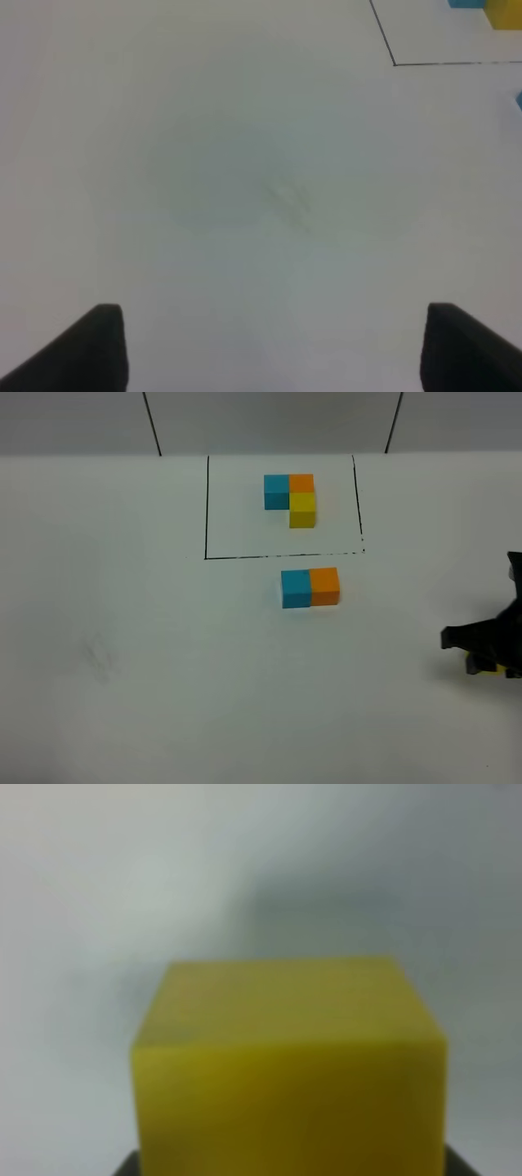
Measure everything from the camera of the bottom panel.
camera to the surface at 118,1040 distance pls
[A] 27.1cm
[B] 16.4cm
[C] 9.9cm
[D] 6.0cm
[B] 16.4cm

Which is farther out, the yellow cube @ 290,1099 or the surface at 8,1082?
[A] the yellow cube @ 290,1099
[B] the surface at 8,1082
[B] the surface at 8,1082

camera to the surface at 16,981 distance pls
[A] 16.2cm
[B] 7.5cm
[A] 16.2cm

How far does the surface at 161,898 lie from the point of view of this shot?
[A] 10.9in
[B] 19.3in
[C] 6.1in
[C] 6.1in

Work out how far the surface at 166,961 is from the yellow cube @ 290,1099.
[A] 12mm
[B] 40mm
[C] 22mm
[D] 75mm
[D] 75mm

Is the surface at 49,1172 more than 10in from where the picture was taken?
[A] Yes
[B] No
[B] No

